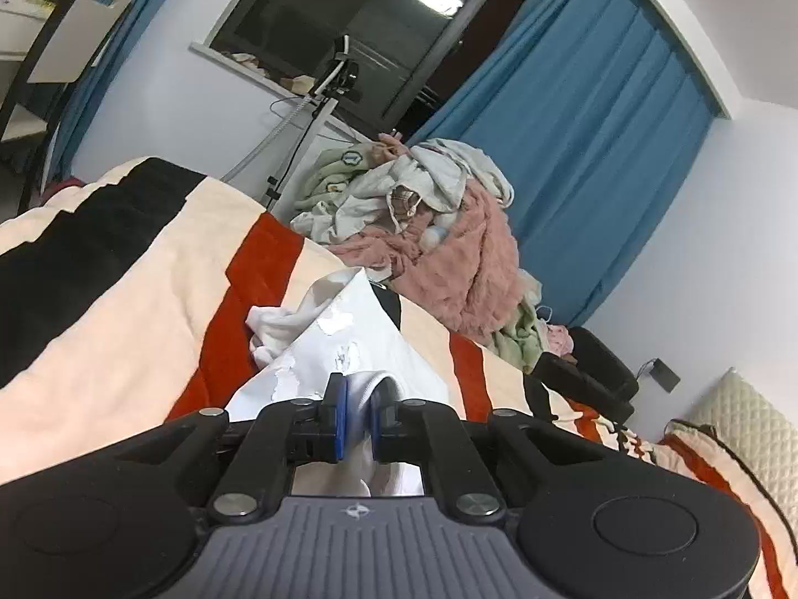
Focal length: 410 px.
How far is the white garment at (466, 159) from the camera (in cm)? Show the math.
Physical size ~ 35.7 cm
Endpoints: (440, 138), (514, 197)
Apparent size = sqrt((514 - 440)**2 + (197 - 138)**2) = 95 px
Depth = focal length * physical size / apparent size = 410 * 35.7 / 95 = 154.1 cm
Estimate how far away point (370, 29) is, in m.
1.58
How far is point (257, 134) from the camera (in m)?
1.58
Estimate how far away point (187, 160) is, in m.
1.58
